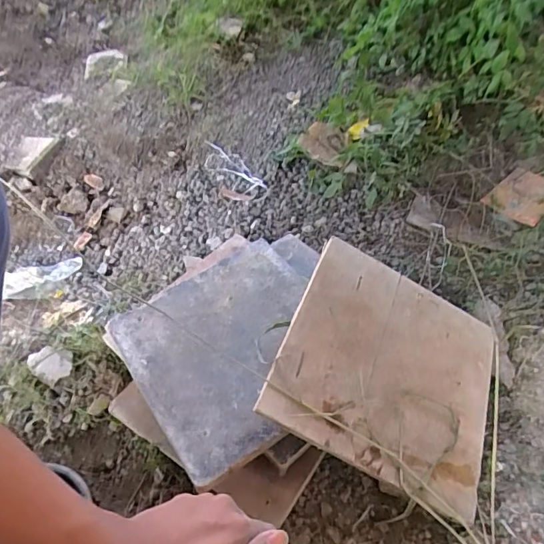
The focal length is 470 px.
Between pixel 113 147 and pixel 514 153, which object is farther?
pixel 113 147

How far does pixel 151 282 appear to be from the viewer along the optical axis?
2.384 feet

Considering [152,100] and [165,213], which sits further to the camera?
[152,100]

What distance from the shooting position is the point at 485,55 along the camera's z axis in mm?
785

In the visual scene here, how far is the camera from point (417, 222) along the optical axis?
2.450 feet

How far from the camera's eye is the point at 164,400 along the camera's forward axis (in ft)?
1.737

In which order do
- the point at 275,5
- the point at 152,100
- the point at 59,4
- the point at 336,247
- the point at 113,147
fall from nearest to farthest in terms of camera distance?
the point at 336,247, the point at 113,147, the point at 152,100, the point at 275,5, the point at 59,4

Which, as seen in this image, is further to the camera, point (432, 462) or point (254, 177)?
point (254, 177)

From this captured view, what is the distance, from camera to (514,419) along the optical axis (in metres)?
0.559

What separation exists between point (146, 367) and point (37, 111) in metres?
0.792

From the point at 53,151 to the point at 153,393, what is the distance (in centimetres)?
63.3

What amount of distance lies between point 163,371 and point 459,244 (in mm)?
463

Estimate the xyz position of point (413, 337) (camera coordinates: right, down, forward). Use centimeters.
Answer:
(16.7, 7.8, 55.8)

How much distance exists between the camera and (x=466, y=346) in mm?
578

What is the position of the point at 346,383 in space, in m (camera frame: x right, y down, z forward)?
(0.079, 0.118, 0.502)

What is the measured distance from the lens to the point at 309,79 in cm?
102.4

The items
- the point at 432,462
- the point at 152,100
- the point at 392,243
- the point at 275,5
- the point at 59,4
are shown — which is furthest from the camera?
the point at 59,4

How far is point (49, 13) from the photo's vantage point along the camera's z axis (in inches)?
56.07

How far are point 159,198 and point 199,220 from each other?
0.345 ft

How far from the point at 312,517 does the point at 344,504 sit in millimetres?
37

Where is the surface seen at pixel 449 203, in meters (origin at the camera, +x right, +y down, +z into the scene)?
(0.277, -0.107, 0.738)

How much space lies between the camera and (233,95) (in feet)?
3.306

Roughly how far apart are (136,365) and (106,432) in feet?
0.344
